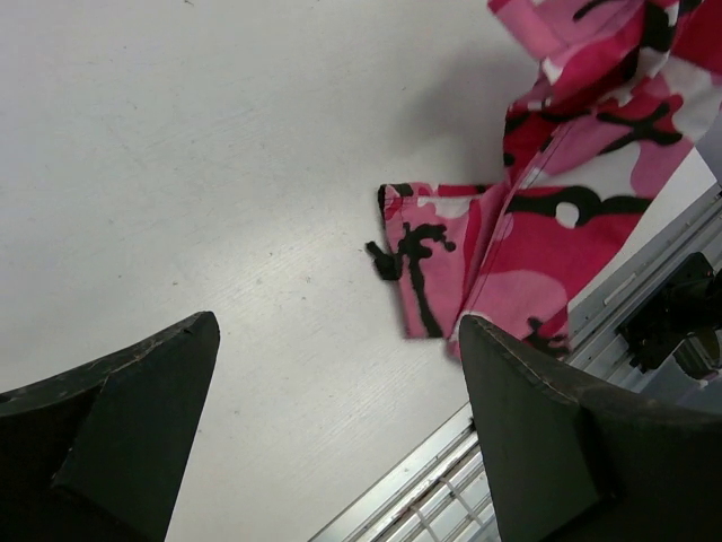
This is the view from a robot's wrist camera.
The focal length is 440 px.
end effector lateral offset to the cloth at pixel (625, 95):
257 millimeters to the right.
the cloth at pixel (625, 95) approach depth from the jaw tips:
307 millimeters.
